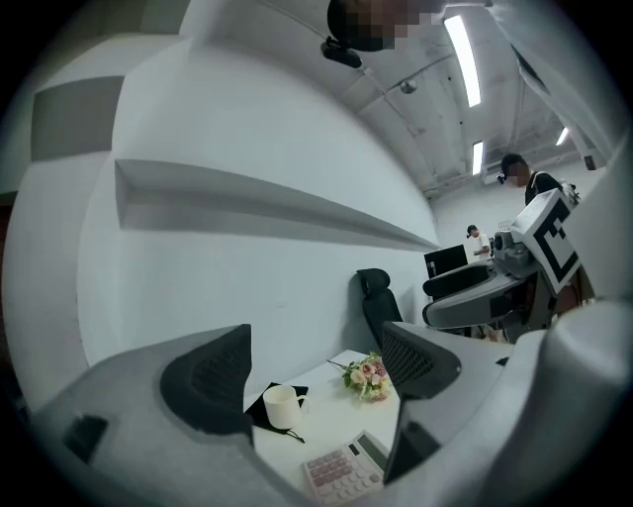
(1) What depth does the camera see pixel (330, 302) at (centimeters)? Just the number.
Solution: 75.1
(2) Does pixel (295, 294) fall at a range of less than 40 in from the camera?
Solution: Yes
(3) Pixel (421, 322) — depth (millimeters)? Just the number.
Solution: 1647
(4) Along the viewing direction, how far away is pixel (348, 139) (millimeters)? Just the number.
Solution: 1057
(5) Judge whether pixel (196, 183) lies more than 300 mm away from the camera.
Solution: Yes
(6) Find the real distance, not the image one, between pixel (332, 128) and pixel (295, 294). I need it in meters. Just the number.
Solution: 1.171
